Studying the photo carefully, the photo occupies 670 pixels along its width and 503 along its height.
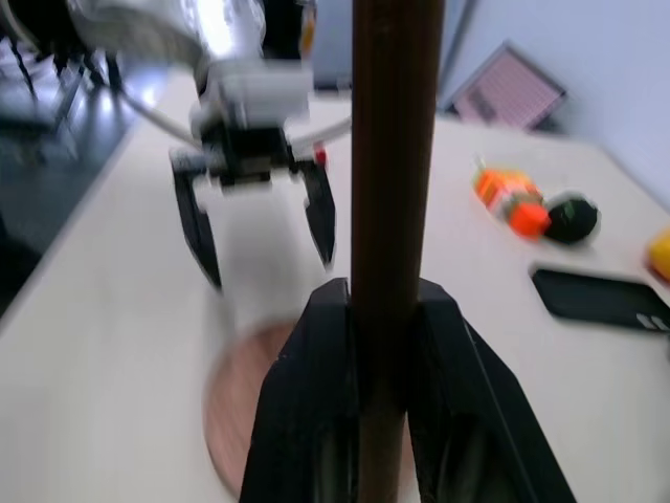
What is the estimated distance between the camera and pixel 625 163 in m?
0.74

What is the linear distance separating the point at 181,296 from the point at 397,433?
28.1cm

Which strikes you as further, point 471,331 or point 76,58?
point 76,58

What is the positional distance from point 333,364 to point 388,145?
35 mm

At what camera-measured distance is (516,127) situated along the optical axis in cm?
93.7

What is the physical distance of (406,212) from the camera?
0.07 meters

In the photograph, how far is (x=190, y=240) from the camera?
25.7cm

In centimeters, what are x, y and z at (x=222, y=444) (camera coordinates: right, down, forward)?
(-6.4, 11.5, 24.4)

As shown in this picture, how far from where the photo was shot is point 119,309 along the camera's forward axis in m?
0.31

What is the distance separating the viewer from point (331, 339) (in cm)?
7.0

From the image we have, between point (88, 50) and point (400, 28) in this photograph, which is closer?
point (400, 28)

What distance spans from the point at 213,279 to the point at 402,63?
0.22 meters

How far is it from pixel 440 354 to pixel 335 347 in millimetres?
17

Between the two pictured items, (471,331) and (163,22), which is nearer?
(471,331)

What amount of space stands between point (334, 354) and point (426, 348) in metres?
0.02

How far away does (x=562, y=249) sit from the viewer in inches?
19.72

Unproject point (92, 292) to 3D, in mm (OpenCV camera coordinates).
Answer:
(-185, 33, 319)

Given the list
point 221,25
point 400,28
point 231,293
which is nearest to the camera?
point 400,28

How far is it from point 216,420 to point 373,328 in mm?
216

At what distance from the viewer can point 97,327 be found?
11.72 inches

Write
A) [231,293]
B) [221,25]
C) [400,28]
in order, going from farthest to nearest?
1. [231,293]
2. [221,25]
3. [400,28]

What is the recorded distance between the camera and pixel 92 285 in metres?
0.32

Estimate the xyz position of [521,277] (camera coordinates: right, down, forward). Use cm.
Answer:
(20.7, 2.8, 44.5)
